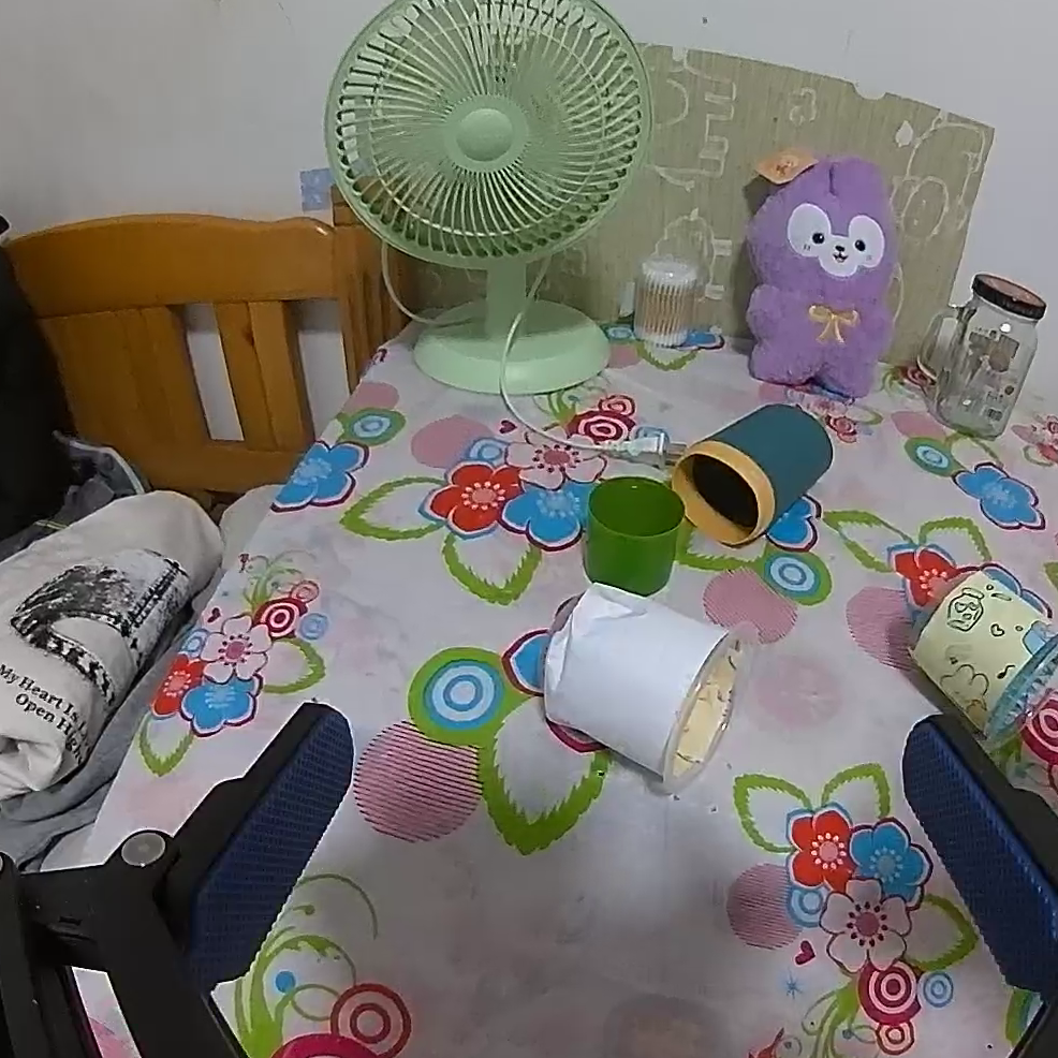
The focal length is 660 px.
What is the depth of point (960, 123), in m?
0.506
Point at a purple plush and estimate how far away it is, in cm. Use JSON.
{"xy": [819, 276], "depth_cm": 52.9}
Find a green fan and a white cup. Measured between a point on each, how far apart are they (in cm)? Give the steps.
Green fan: pixel (491, 179), depth ~ 38.0 cm
White cup: pixel (636, 684), depth ~ 24.5 cm
Offset in the image plane ~ 29.5 cm
Depth offset = 38.0 - 24.5 = 13.5 cm
Straight-line distance = sqrt(offset in the image plane**2 + depth offset**2) = sqrt(29.5**2 + 13.5**2) = 32.4 cm
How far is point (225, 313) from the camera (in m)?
0.613
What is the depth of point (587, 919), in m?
0.222
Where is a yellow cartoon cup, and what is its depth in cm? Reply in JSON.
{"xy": [990, 651], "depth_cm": 27.7}
